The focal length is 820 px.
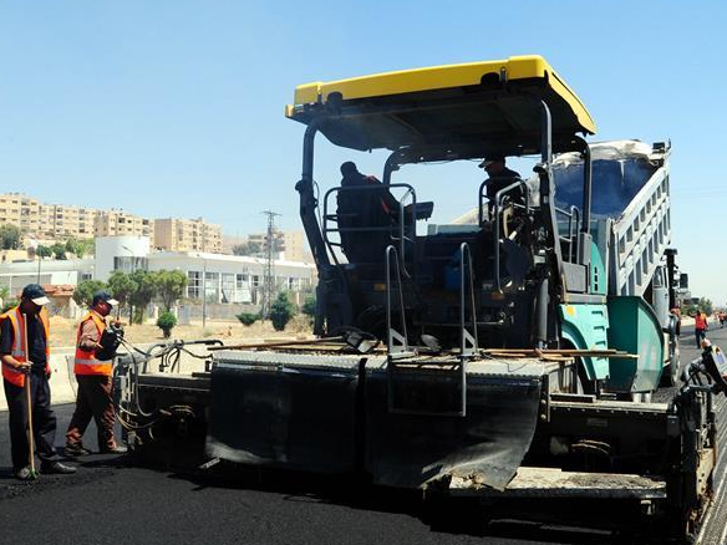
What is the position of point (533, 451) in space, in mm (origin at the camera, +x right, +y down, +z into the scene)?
(953, 1001, 4595)

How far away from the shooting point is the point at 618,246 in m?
7.27

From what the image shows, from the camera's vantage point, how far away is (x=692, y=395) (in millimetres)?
4134

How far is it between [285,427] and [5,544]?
5.46 feet

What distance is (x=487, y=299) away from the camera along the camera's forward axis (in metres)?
5.19

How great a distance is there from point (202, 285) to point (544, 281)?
7056cm

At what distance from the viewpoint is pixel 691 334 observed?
34195 mm

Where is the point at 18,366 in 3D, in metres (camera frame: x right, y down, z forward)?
(-2.40, 0.65, 5.69)

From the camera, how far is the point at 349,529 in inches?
172

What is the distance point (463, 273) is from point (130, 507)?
242cm

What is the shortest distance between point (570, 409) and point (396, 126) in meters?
2.50

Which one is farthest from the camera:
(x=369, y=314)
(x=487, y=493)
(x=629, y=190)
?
(x=629, y=190)

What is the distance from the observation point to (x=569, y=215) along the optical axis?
18.8 ft

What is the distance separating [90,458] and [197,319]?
52.4 meters

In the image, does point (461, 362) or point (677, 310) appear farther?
point (677, 310)

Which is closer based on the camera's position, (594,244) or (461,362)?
(461,362)

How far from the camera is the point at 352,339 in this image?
5289 mm

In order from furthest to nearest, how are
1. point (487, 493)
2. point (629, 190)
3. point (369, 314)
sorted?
point (629, 190) → point (369, 314) → point (487, 493)

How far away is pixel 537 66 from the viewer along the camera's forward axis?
4.89 metres

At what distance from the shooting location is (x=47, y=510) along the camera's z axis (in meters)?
4.78

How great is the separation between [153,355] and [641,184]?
209 inches

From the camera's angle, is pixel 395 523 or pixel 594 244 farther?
pixel 594 244

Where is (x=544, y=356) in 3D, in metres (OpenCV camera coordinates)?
(1.05, 0.49, 4.74)
